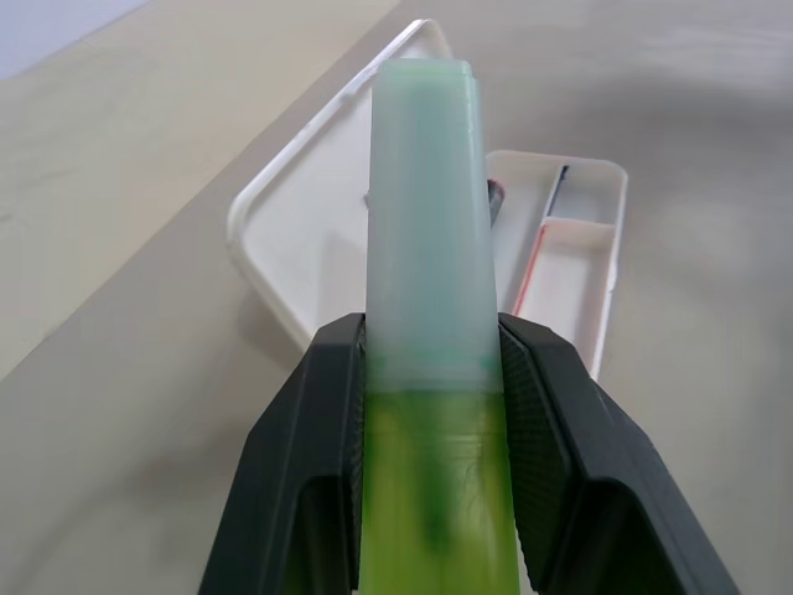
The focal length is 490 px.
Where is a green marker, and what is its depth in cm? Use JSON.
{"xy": [439, 520], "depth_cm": 7.4}
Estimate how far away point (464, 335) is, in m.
0.08
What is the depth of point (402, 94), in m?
0.11
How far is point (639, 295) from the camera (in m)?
0.24
